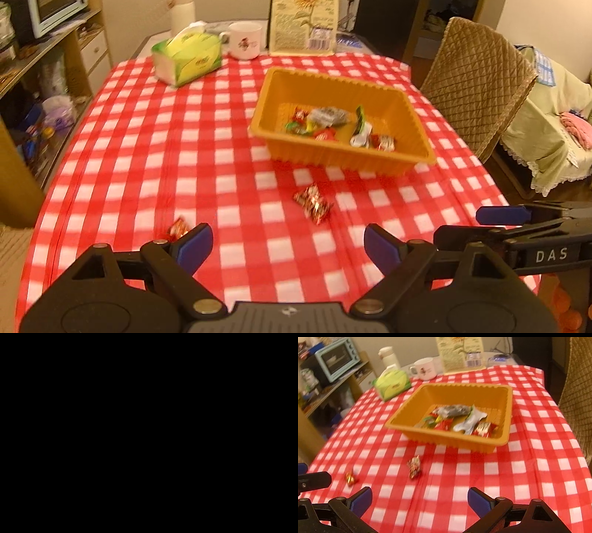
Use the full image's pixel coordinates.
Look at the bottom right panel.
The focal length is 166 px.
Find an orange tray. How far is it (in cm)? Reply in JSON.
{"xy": [507, 411], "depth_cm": 30.1}
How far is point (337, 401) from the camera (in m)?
1.368
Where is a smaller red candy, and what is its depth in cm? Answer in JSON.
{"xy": [350, 478], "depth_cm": 37.7}
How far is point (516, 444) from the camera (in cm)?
31.5
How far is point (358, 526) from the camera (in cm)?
6.3
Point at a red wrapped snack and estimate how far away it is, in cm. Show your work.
Position in the image: (414, 467)
Endpoints: (413, 457), (416, 477)
Span in pixels = √((416 − 413)² + (477 − 457)²) = 20 px
Actual span ≈ 4.4 cm
Depth = focal length × actual span / span in pixels = 166 × 4.4 / 20 = 36.5 cm
